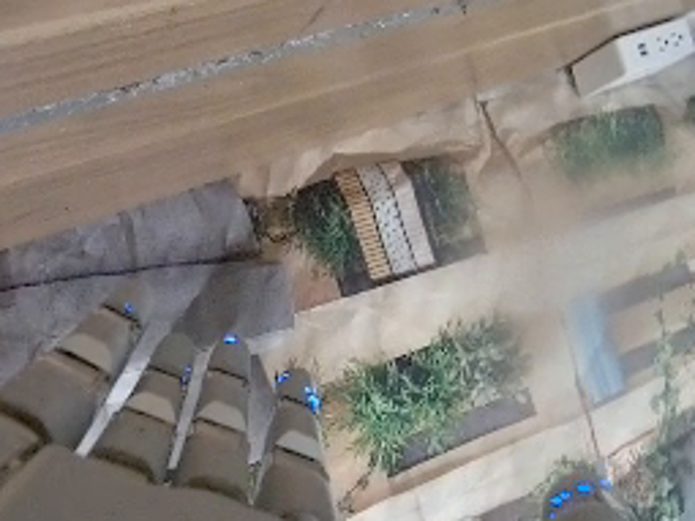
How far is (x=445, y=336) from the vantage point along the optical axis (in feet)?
2.353

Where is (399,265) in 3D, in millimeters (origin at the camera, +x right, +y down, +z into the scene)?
(54, 9, 703)

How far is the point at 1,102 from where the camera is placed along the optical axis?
0.939 ft

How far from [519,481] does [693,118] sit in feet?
1.945

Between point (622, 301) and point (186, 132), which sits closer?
point (186, 132)

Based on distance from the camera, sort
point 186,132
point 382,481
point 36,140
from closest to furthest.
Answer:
point 36,140
point 186,132
point 382,481

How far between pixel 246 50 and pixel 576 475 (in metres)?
0.629

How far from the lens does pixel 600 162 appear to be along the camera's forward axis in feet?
2.932

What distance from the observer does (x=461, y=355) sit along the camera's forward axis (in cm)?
72.4

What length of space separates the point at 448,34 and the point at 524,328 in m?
0.366

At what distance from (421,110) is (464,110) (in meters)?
0.079

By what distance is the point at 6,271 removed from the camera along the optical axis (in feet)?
1.733

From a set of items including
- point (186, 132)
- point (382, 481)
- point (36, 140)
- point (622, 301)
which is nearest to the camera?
point (36, 140)

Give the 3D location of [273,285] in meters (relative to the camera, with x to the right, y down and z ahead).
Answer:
(-0.080, 0.026, 0.627)

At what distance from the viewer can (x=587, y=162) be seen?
0.882 m

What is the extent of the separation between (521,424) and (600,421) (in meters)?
0.121

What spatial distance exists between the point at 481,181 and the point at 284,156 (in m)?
0.258

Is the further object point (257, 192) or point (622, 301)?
point (622, 301)

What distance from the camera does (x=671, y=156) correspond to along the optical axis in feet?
3.164

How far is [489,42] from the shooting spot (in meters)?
0.614

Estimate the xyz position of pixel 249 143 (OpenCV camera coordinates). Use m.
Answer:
(-0.094, -0.097, 0.566)

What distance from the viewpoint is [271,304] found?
621 mm
